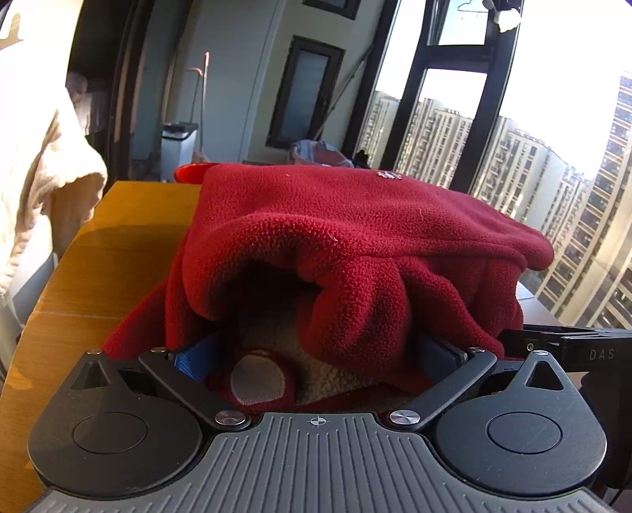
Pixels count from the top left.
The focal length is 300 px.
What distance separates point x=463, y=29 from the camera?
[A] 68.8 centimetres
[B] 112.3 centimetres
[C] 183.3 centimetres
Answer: B
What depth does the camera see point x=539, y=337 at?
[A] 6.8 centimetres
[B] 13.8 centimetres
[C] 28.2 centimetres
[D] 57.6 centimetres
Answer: B
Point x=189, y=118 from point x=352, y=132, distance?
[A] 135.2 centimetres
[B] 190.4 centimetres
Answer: A
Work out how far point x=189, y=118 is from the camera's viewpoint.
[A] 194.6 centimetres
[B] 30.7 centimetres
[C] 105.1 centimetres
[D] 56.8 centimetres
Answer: A
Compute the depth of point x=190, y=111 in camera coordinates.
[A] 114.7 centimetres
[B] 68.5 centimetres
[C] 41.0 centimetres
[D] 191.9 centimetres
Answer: D
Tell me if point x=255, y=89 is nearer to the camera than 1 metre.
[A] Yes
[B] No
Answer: B
